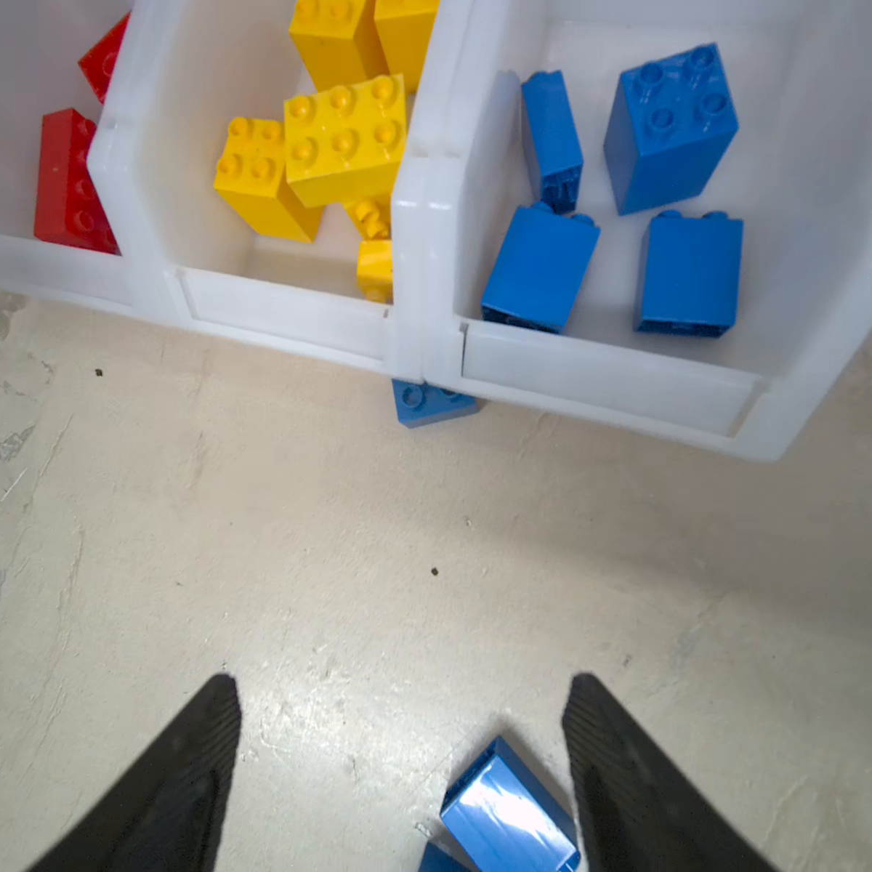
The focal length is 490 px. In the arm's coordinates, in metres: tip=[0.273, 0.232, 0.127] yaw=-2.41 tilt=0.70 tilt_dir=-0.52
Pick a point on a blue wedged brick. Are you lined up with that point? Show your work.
Blue wedged brick: pixel (509, 825)
Spot straight below the gripper: (470, 613)
Offset right in the image ≈ 0.013 m
Offset up in the image ≈ -0.066 m
Image right, in the arm's axes = (cos(yaw), sin(yaw)) = (cos(-2.41), sin(-2.41)) = (-0.744, -0.668)
Image up, in the arm's axes = (-sin(yaw), cos(yaw)) = (0.668, -0.744)
Move = offset right * image right + offset up * image up = 0.013 * (-0.744, -0.668) + (-0.066) * (0.668, -0.744) = (-0.054, 0.040) m
Goal = tip + move = (0.273, 0.232) + (-0.054, 0.040) = (0.219, 0.272) m
Distance to move = sqrt((-0.054)^2 + 0.040^2) = 0.067 m
Lined up (within 0.02 m)? 0.067 >= 0.02, so no
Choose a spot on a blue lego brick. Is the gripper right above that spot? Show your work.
Blue lego brick: pixel (674, 125)
Spot straight below the gripper: (470, 613)
Offset right in the image ≈ 0.079 m
Offset up in the image ≈ 0.156 m
Image right, in the arm's axes = (cos(yaw), sin(yaw)) = (cos(-2.41), sin(-2.41)) = (-0.744, -0.668)
Image up, in the arm's axes = (-sin(yaw), cos(yaw)) = (0.668, -0.744)
Move = offset right * image right + offset up * image up = 0.079 * (-0.744, -0.668) + 0.156 * (0.668, -0.744) = (0.045, -0.169) m
Goal = tip + move = (0.273, 0.232) + (0.045, -0.169) = (0.318, 0.063) m
Distance to move = sqrt(0.045^2 + (-0.169)^2) = 0.175 m
Lined up (within 0.02 m)? 0.175 >= 0.02, so no
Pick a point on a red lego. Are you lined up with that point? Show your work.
Red lego: pixel (68, 222)
Spot straight below the gripper: (470, 613)
Offset right in the image ≈ -0.191 m
Offset up in the image ≈ 0.175 m
Image right, in the arm's axes = (cos(yaw), sin(yaw)) = (cos(-2.41), sin(-2.41)) = (-0.744, -0.668)
Image up, in the arm's axes = (-sin(yaw), cos(yaw)) = (0.668, -0.744)
Move = offset right * image right + offset up * image up = -0.191 * (-0.744, -0.668) + 0.175 * (0.668, -0.744) = (0.259, -0.003) m
Goal = tip + move = (0.273, 0.232) + (0.259, -0.003) = (0.532, 0.229) m
Distance to move = sqrt(0.259^2 + (-0.003)^2) = 0.259 m
Lined up (within 0.02 m)? 0.259 >= 0.02, so no
